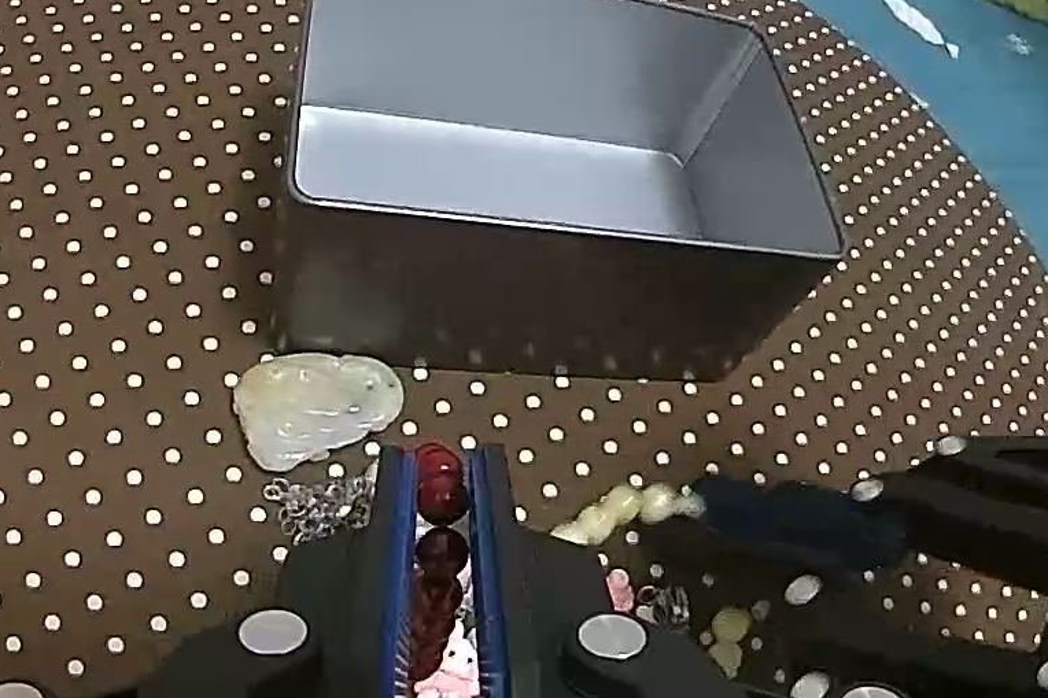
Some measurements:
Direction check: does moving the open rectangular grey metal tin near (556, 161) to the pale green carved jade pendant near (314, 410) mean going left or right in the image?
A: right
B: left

B

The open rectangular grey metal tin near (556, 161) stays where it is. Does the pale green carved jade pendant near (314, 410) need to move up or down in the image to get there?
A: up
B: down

A

